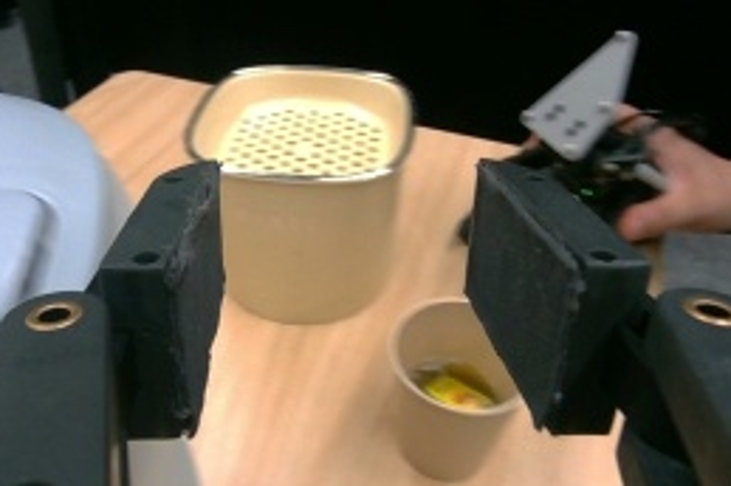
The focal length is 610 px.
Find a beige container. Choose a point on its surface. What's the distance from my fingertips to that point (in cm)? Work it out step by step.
Where the fingertips would meet: at (363, 261), depth: about 11.2 cm
Beige container: at (300, 128), depth: about 42.7 cm
Forward = object depth - fingertip depth = 42.7 - 11.2 = 31.5 cm
Right of the fingertips: about -1.4 cm
Down from the fingertips: about -7.4 cm
Total distance = sqrt(forward^2 + right^2 + down^2) = sqrt(31.5^2 + (-1.4)^2 + (-7.4)^2) = 32.4 cm
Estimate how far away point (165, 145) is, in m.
0.613
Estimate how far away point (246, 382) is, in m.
0.395
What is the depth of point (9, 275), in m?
0.114
